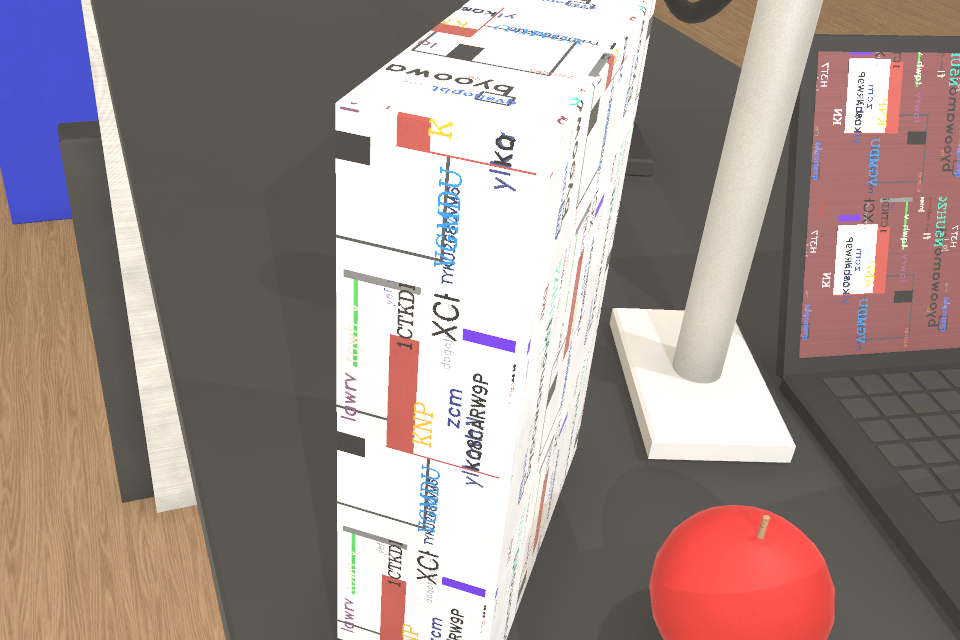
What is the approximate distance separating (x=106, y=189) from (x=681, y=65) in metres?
0.781

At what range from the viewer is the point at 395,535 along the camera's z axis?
32.7 centimetres

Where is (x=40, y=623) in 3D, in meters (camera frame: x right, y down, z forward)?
(-0.641, 0.443, 1.402)

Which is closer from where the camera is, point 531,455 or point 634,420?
point 531,455

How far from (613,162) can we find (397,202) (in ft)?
0.417

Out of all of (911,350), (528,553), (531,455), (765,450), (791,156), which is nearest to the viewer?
(531,455)

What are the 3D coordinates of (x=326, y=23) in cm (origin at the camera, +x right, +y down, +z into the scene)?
(-16.7, -32.3, 104.8)

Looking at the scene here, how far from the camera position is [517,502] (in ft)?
1.069

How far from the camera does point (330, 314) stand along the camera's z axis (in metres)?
0.579

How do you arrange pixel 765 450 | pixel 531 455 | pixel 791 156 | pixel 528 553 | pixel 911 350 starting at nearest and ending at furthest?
1. pixel 531 455
2. pixel 528 553
3. pixel 765 450
4. pixel 791 156
5. pixel 911 350

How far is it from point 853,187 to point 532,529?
280 millimetres

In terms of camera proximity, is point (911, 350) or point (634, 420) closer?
point (634, 420)

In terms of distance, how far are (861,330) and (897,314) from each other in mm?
24

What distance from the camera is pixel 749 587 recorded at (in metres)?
0.348

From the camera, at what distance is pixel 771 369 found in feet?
1.863

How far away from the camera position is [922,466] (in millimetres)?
486

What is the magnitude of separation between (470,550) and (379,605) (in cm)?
5.2

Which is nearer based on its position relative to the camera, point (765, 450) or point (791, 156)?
point (765, 450)

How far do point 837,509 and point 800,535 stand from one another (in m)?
0.115

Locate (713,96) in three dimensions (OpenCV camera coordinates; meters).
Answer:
(0.231, -0.221, 0.952)

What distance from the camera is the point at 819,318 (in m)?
0.541

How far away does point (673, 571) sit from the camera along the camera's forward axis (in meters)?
0.366

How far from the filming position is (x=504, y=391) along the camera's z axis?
281mm
